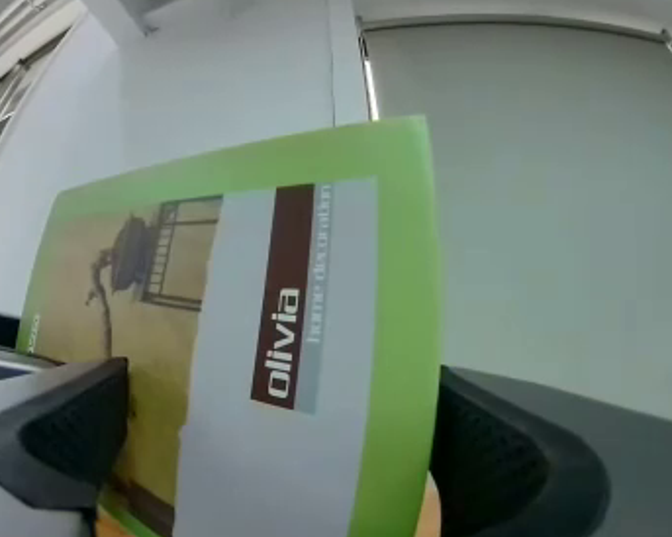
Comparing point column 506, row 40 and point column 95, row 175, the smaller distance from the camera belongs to point column 95, row 175.
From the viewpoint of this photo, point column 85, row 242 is 119 mm away.
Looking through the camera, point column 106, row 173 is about 807 mm away.
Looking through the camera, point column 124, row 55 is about 1018 mm away.
